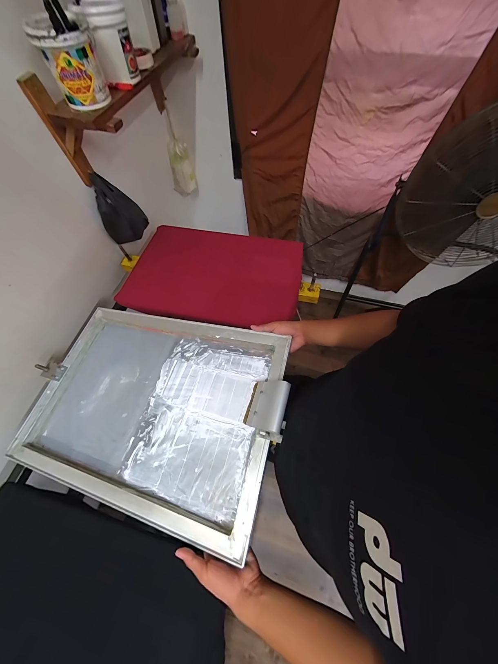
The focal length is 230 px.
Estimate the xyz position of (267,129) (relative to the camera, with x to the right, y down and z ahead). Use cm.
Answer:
(8.2, -87.7, 100.8)

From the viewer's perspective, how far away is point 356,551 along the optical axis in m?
0.22

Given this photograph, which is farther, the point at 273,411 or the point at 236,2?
the point at 236,2

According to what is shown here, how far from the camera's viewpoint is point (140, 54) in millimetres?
667

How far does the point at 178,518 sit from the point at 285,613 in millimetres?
231

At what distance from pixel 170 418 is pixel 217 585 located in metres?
0.32

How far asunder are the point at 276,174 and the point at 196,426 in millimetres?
1208

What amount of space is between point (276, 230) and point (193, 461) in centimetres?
129.8

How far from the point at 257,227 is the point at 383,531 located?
4.817ft

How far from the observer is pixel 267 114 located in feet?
3.25

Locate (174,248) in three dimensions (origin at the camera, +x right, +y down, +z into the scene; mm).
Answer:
(-304, -341, 950)

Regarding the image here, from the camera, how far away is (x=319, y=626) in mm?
350

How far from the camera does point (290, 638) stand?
0.34 meters

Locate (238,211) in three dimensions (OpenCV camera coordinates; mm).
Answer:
(-68, -760, 1470)

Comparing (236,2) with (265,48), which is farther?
(265,48)

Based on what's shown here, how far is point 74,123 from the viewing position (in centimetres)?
57.3

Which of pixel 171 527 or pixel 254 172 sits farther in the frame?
pixel 254 172

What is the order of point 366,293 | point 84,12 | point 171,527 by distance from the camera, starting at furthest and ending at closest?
point 366,293, point 84,12, point 171,527

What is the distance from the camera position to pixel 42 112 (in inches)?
23.87

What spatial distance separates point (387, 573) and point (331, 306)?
1.73 metres

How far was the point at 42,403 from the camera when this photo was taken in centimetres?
65.8

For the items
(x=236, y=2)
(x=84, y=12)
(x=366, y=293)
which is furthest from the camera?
(x=366, y=293)

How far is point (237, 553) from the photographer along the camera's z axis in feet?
1.38
